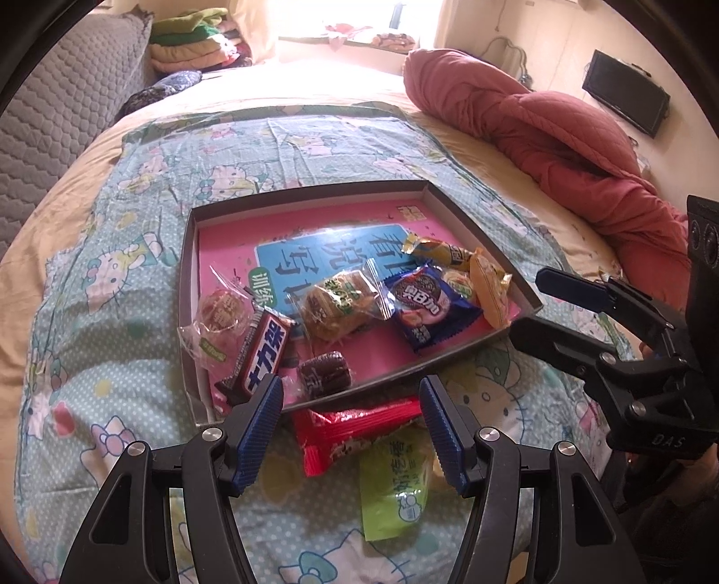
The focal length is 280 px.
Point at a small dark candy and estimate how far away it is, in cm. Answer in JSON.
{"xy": [325, 374], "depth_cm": 16.6}
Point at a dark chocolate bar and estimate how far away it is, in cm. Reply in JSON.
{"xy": [261, 351], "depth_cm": 17.3}
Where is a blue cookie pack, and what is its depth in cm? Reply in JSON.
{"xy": [427, 310], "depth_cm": 19.8}
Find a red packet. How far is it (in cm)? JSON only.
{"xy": [360, 429], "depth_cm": 14.2}
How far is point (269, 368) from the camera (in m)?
0.171
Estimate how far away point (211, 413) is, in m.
0.151
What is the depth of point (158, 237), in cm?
25.1
